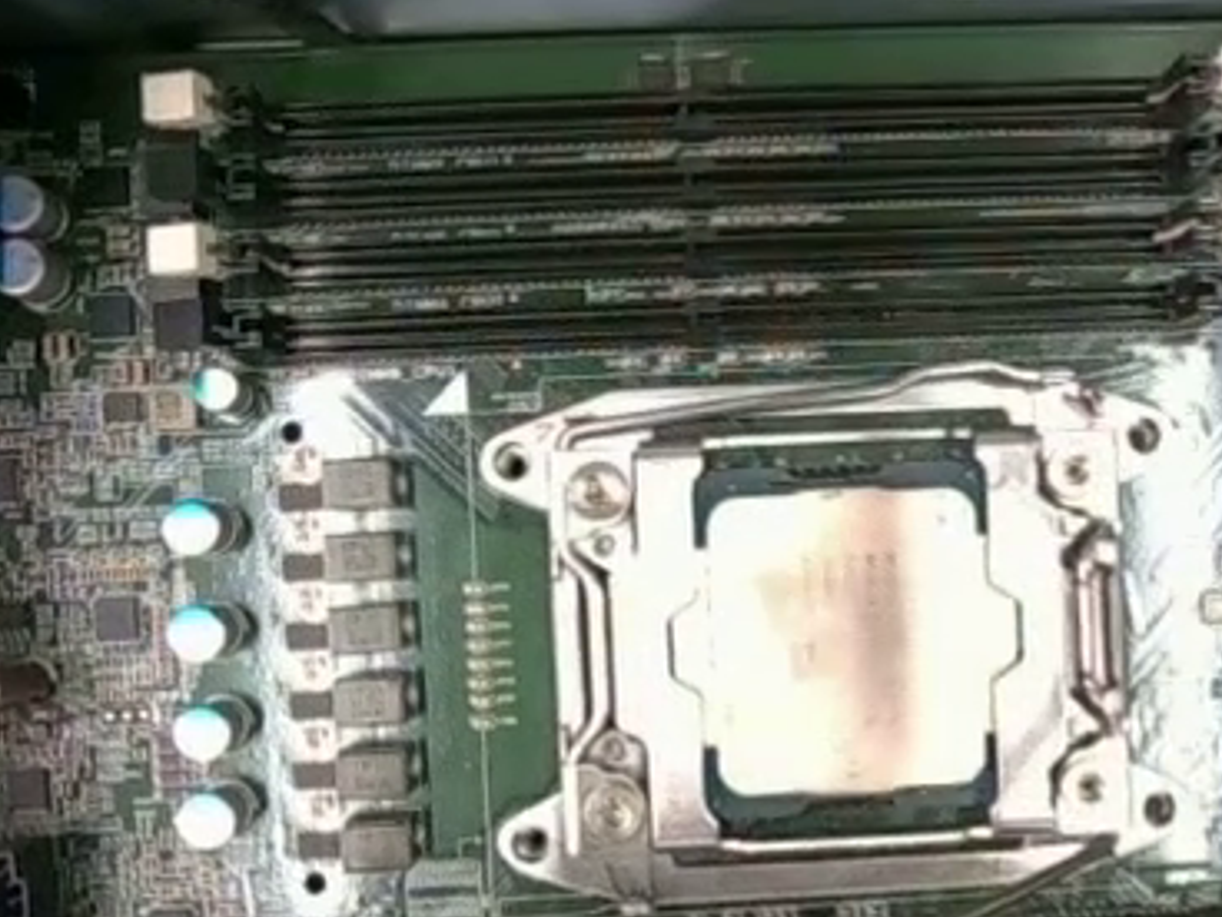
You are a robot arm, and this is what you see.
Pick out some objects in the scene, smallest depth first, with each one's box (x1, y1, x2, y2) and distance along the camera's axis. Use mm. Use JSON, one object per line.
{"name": "cylindrical capacitor", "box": [159, 498, 249, 558], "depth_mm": 186}
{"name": "cylindrical capacitor", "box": [166, 601, 256, 664], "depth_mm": 186}
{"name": "cylindrical capacitor", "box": [189, 365, 262, 422], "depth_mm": 186}
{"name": "cylindrical capacitor", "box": [173, 694, 262, 764], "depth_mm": 186}
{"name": "cylindrical capacitor", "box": [173, 781, 262, 854], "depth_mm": 186}
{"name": "metal CPU socket bracket", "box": [481, 362, 1179, 907], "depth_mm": 191}
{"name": "black memory slot", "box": [252, 153, 1172, 233], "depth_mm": 193}
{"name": "black memory slot", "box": [269, 286, 1202, 362], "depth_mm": 196}

